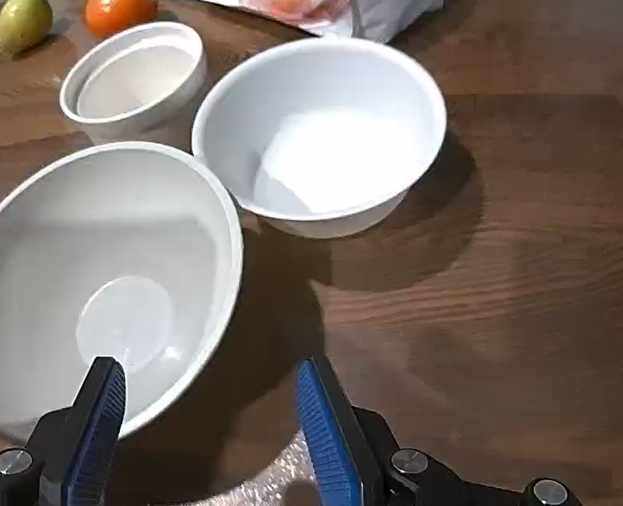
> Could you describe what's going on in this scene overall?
Several empty white vessels sit close together on a brown wood-grain surface, with some fruit and a plastic bag partly visible along the top edge. Two black gripper fingers with ridged blue pads reach in from the bottom, and there is a patch of shiny, speckled material between them.
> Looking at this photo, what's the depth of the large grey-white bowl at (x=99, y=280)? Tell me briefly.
The depth is 23.1 cm.
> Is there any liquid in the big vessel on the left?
No, it looks empty.
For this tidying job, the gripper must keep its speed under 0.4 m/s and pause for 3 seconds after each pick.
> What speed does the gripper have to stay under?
It has to stay under 0.4 m/s.
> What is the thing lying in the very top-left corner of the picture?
It is a greenish-yellow fruit, only partly in view.
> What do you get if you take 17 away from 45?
28
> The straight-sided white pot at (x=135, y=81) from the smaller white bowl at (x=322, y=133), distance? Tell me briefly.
Straight line: 11.7 cm.
